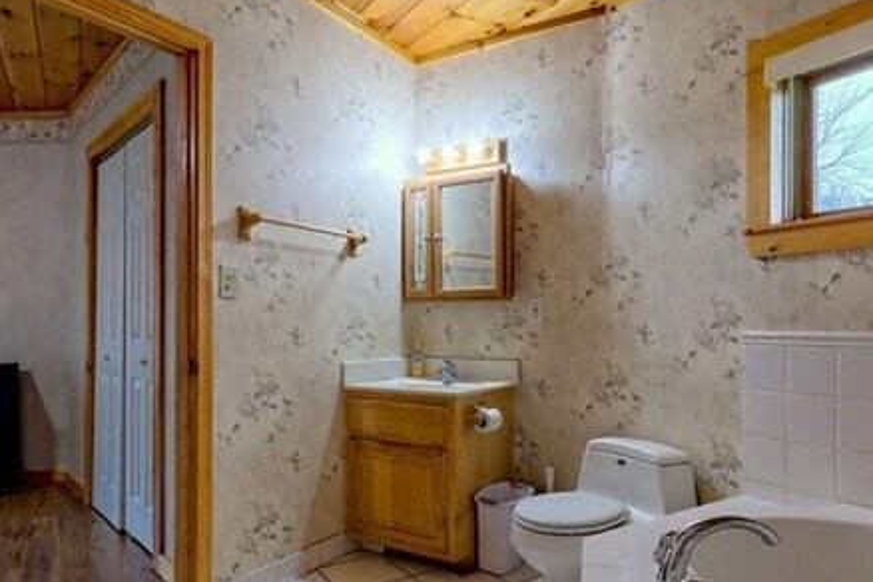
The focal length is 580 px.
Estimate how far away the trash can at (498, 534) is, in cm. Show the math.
Opposite edges: (506, 481), (489, 573)
Actual size ≈ 37.3 cm
Apparent size = sqrt((506 - 489)^2 + (573 - 481)^2) = 94 px
Depth = focal length * actual size / apparent size = 580 * 37.3 / 94 = 230.1 cm
